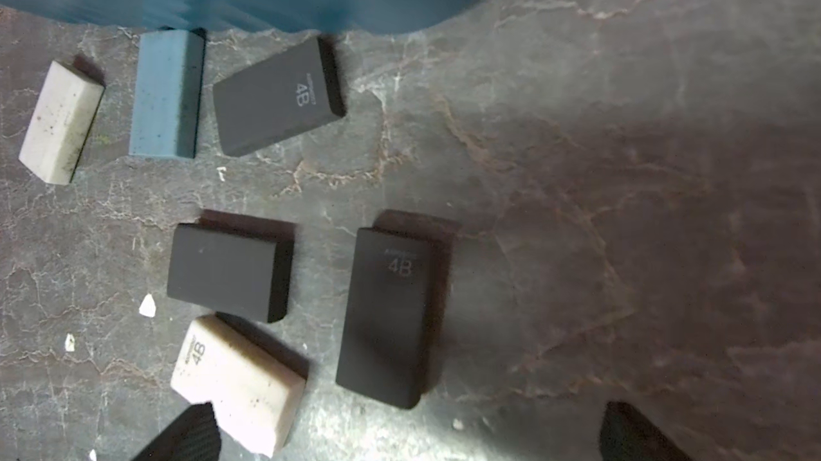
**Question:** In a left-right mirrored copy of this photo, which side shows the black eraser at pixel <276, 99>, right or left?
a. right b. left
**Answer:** a.

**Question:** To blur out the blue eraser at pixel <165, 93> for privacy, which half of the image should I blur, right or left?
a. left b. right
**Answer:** a.

